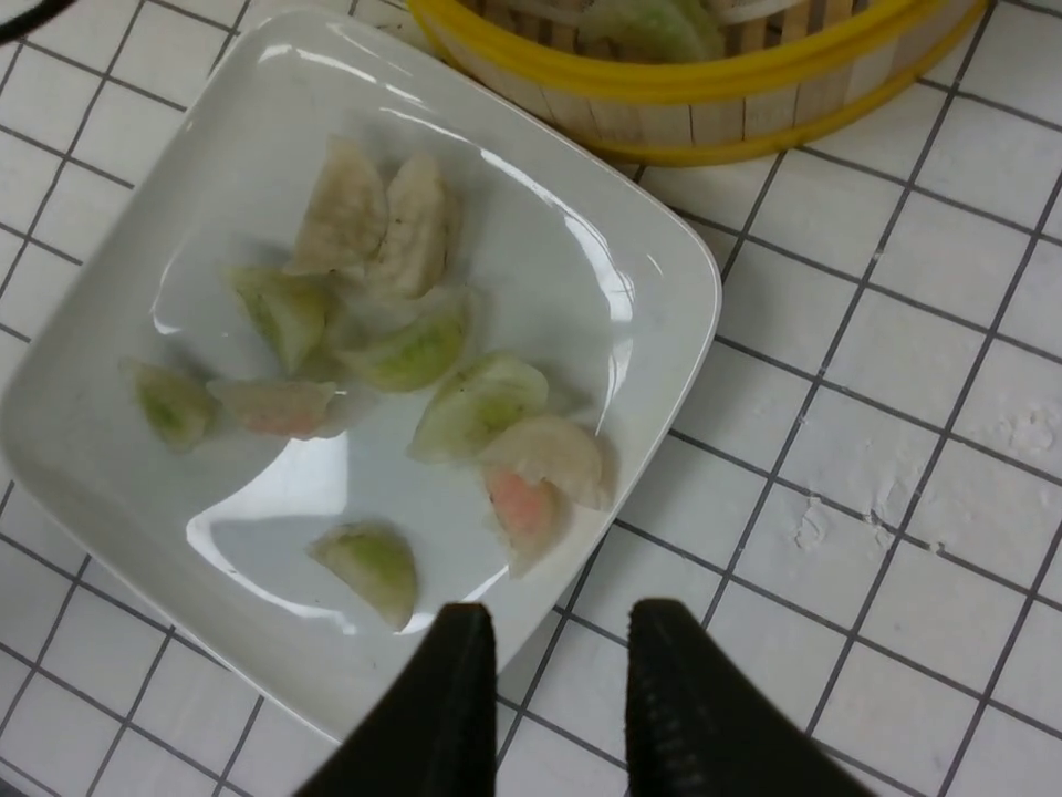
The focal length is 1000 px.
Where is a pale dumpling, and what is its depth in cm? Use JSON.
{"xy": [347, 211], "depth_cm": 40.0}
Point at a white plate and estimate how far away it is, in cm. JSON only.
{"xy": [587, 269], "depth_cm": 39.3}
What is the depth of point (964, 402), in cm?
36.7
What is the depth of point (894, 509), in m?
0.366
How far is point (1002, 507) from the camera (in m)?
0.359
